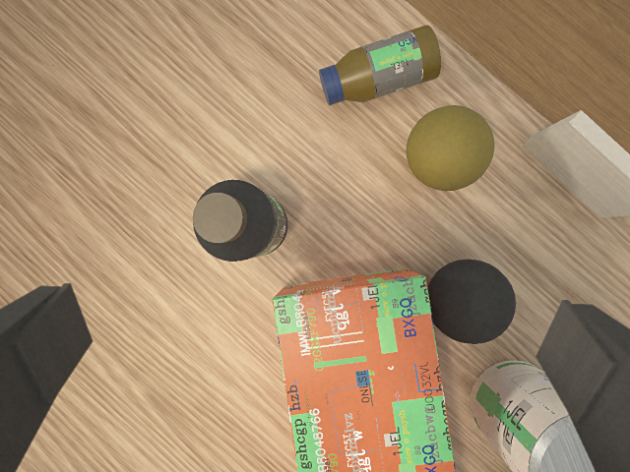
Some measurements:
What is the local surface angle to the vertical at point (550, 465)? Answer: approximately 90°
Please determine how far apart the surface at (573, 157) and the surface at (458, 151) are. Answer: approximately 10 cm
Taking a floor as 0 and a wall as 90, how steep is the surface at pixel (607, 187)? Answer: approximately 90°
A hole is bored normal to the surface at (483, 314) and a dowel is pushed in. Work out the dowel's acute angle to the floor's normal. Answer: approximately 8°
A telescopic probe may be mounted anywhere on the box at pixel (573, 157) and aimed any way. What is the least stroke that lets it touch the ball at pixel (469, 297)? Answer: approximately 10 cm
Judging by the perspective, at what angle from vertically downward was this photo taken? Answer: approximately 3°
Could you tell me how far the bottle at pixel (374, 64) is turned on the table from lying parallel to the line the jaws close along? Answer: approximately 19°
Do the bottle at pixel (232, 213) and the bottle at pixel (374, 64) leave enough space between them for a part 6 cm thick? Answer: yes
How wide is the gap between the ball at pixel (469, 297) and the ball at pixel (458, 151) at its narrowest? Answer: approximately 6 cm
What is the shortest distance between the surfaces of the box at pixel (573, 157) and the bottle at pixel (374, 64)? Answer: approximately 9 cm
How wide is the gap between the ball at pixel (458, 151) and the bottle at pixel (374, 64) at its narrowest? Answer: approximately 3 cm
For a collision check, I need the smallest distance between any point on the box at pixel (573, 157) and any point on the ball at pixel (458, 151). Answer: approximately 4 cm
